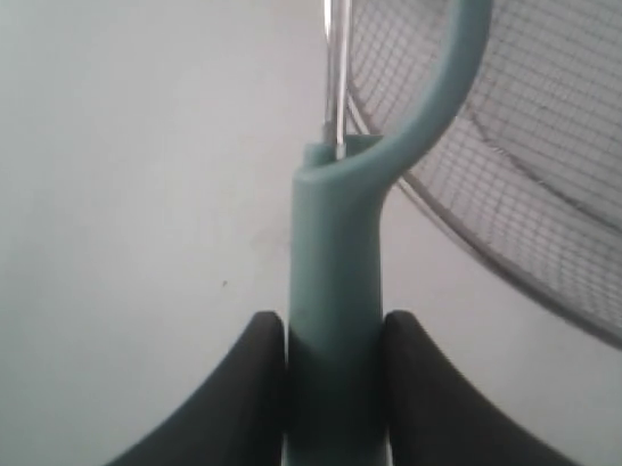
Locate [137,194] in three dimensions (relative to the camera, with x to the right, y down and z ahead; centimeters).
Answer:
(-8.8, -2.0, 28.8)

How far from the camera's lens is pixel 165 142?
286mm

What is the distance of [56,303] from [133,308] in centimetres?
4.2

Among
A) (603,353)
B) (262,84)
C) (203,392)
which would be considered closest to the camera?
(203,392)

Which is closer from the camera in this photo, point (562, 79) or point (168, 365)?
point (562, 79)

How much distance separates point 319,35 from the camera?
0.885 feet

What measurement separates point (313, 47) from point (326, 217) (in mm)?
188

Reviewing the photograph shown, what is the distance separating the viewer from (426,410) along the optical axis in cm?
7.8

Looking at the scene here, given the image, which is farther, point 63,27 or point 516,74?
point 63,27

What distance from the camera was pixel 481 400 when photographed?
3.14 inches

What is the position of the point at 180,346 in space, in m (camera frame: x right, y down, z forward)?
(-0.064, 0.056, 0.280)

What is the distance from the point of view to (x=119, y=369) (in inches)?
11.25

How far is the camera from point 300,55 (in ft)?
0.894

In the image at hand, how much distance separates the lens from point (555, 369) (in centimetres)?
25.0

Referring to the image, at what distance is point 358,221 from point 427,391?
3.5 centimetres

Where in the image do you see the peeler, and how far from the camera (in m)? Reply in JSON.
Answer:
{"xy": [335, 312], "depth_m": 0.105}

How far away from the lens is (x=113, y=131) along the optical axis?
0.291 m

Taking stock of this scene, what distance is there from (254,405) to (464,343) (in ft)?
0.602
